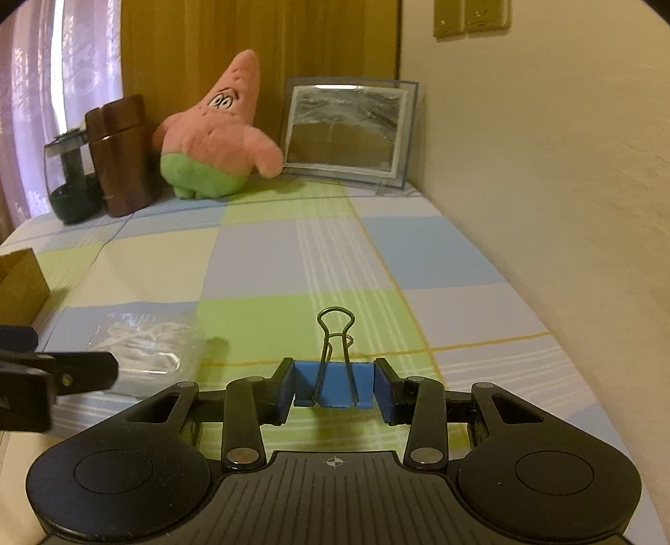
Query: Need depth of the spot at pixel column 455, row 235 from the camera. Report lengths in cm. Number only.
Result: 34.7
Query: Need depth of the spot at pixel column 354, row 167 from the camera. Report lengths in cm. Number only.
Result: 45.4
Query: Need depth of the spot at pixel column 80, row 308 from the camera. Report lengths in cm. Number only.
Result: 24.2
Query: Need depth of the spot at pixel column 73, row 204 from the camera. Report lengths in cm. Number only.
Result: 39.0
